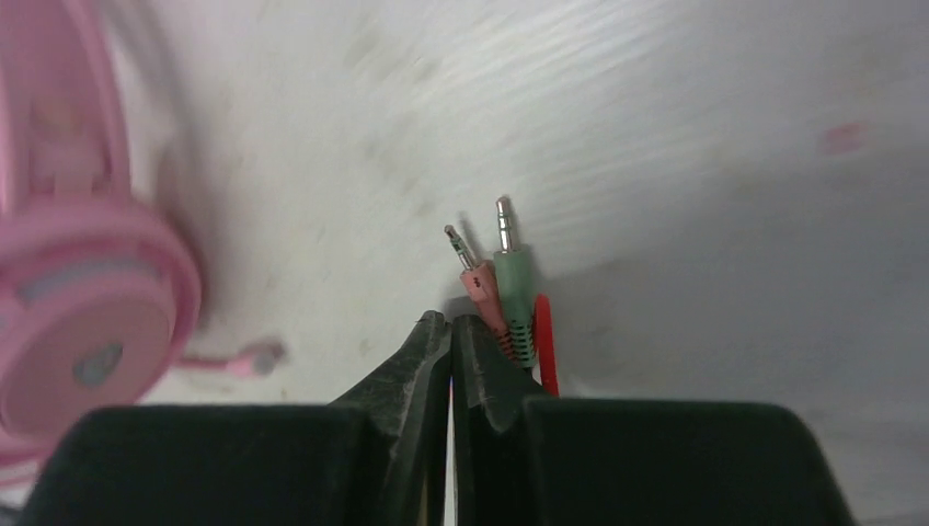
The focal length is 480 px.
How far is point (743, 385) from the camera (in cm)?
12.0
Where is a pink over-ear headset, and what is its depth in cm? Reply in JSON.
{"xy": [98, 267], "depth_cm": 14.1}
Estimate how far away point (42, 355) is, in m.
0.134
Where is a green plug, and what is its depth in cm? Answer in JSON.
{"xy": [511, 260], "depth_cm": 12.7}
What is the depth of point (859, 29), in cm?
8.5
